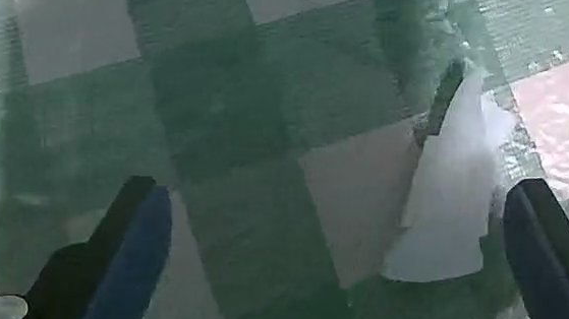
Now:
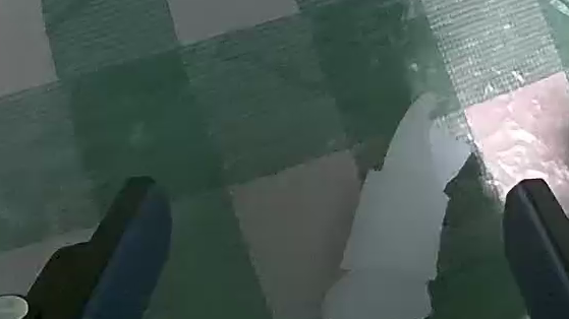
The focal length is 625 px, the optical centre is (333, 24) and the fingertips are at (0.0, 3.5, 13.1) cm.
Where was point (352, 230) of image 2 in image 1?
[411, 192]
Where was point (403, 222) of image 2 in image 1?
[457, 185]
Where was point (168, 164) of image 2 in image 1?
[243, 131]
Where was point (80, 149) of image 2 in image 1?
[163, 118]
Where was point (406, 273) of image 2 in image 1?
[460, 231]
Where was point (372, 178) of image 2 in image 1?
[430, 144]
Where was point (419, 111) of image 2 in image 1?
[471, 85]
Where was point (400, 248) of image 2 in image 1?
[454, 208]
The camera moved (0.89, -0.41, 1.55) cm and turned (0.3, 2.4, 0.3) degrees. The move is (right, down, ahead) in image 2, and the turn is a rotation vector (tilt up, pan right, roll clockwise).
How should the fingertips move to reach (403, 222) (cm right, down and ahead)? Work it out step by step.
Same point in image 1: (457, 185)
Lens distortion: too large to triangulate
Estimated depth ≈ 13.0 cm
Right of the camera ≈ 1.5 cm
Down from the camera ≈ 4.3 cm
From the fingertips = (right, down, depth) - fingertips = (1.5, 4.3, 13.0) - (0.0, 3.5, 13.1) = (1.5, 0.8, -0.1) cm
Would the fingertips close on that exact spot? yes
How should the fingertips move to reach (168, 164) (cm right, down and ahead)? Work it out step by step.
Same point in image 1: (243, 131)
Lens distortion: too large to triangulate
Estimated depth ≈ 13.6 cm
Right of the camera ≈ -3.7 cm
Down from the camera ≈ 3.2 cm
From the fingertips = (right, down, depth) - fingertips = (-3.7, 3.2, 13.6) - (0.0, 3.5, 13.1) = (-3.7, -0.3, 0.5) cm
Would the fingertips close on that exact spot? maybe
